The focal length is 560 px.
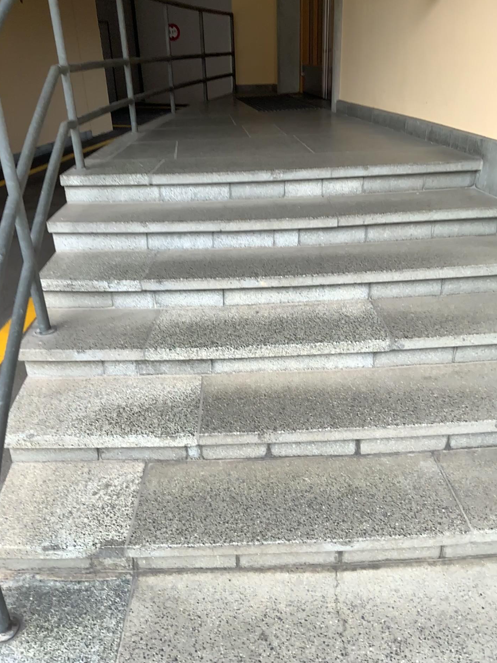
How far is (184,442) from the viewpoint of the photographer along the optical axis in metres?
1.83

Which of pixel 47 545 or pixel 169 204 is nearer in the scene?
pixel 47 545

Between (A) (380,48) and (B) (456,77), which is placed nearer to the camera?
(B) (456,77)

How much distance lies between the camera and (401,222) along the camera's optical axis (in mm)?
2576

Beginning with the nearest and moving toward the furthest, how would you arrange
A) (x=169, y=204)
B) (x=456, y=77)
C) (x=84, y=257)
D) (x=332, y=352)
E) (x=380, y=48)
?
(x=332, y=352) < (x=84, y=257) < (x=169, y=204) < (x=456, y=77) < (x=380, y=48)

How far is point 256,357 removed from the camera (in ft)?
6.94

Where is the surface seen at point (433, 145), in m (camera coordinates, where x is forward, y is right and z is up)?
(3.16, 1.04, 1.05)

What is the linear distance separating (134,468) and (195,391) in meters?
0.33

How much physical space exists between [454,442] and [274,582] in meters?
0.77

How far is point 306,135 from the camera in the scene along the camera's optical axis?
364 centimetres

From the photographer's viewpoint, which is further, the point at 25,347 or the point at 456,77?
the point at 456,77

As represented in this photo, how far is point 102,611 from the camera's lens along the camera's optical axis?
1.57 meters

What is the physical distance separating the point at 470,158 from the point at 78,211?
76.6 inches

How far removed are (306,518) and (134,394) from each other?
0.75m

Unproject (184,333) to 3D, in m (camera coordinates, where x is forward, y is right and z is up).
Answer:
(2.17, -0.25, -0.01)

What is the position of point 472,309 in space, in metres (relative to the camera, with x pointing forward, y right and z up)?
(2.21, 0.89, 0.09)

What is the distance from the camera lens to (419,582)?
63.5 inches

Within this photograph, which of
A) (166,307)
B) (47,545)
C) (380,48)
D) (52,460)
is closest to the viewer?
(47,545)

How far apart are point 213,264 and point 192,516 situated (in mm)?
1085

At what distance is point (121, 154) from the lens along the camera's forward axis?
3197 mm

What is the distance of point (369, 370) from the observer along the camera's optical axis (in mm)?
2101

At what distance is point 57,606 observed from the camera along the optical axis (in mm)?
1588

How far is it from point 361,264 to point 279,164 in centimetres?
82
